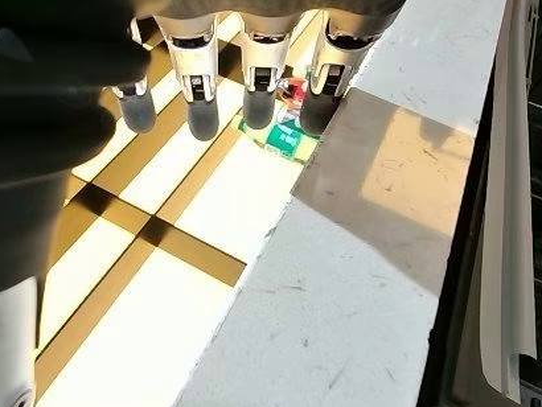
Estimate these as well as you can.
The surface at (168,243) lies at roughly 74 centimetres from the camera.
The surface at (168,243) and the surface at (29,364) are 68 centimetres apart.
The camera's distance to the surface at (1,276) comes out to 6 centimetres.
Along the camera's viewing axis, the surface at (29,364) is 7 centimetres out.
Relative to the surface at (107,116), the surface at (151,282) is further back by 62 centimetres.
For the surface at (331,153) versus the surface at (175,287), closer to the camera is the surface at (331,153).
